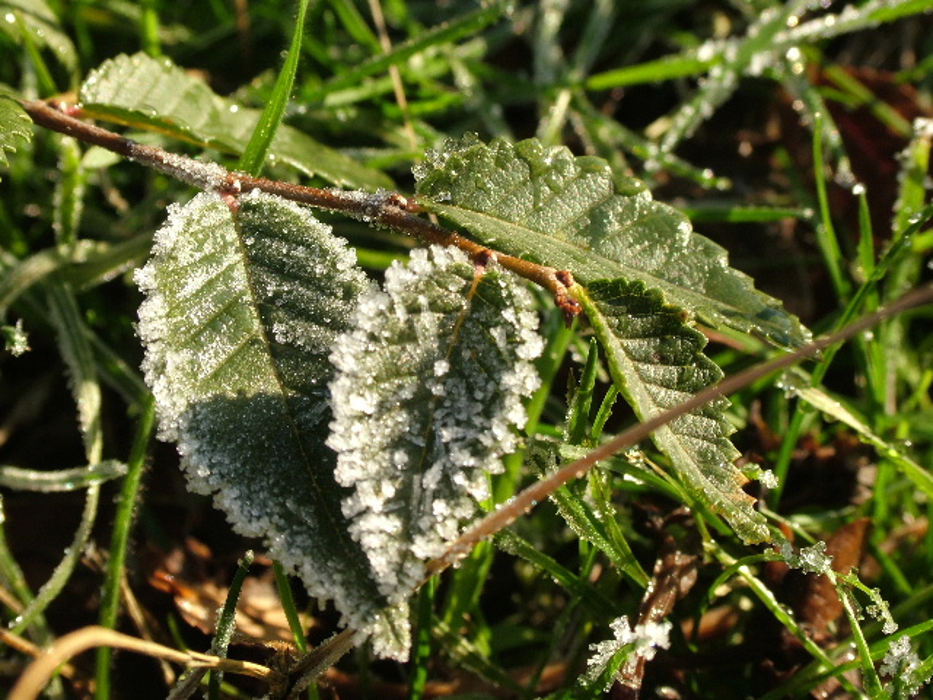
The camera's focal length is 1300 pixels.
In this picture, how far from the camera is the thin branch located at column 315, row 197?
a) 5.1 in b) 9.7 in
Answer: a
